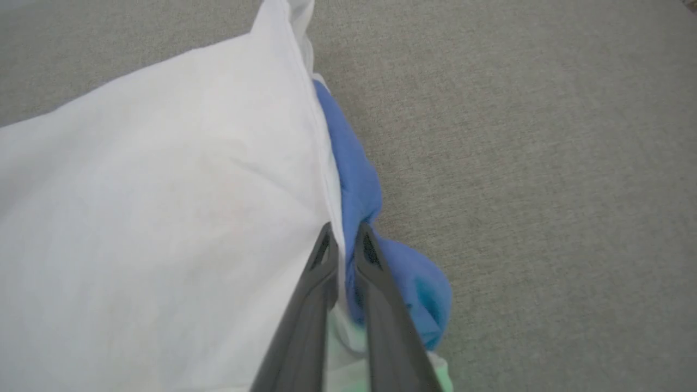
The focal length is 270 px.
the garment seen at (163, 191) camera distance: 5.6 inches
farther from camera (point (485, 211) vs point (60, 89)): point (60, 89)
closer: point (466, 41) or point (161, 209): point (161, 209)
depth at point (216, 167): 5.6 inches
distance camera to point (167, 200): 5.5 inches
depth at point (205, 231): 5.3 inches
